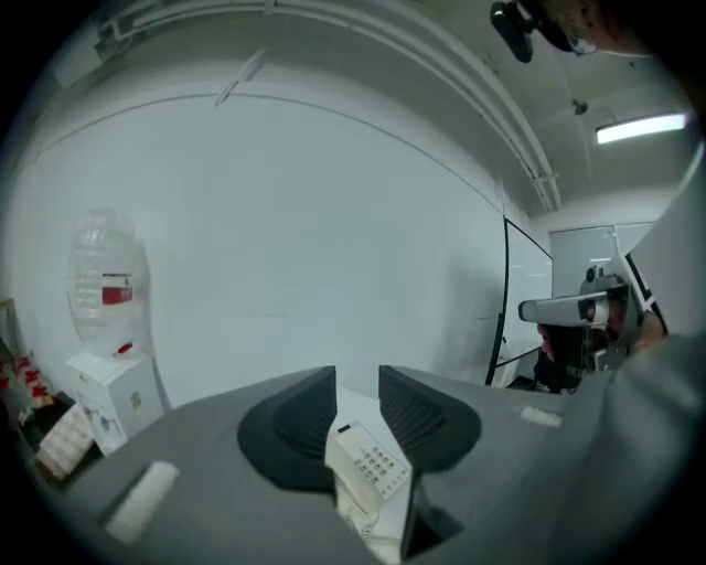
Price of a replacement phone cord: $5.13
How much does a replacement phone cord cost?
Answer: A replacement phone cord costs $5.13.
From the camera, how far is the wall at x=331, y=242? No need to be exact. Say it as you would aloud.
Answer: twenty-seven inches
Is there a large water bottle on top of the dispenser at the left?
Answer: Yes, a large clear bottle sits on top of the dispenser.
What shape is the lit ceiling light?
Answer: The ceiling light is a long, narrow rectangle.
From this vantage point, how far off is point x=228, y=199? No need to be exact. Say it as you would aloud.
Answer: twenty inches
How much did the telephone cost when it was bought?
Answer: I can't tell from the photo what the telephone cost.
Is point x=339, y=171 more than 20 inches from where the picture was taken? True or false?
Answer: true
